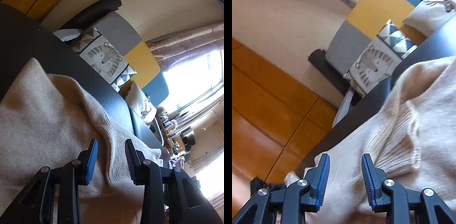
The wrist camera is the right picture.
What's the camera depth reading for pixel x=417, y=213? 5.6 centimetres
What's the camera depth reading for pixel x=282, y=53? 130.3 centimetres
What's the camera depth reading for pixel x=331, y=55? 99.8 centimetres
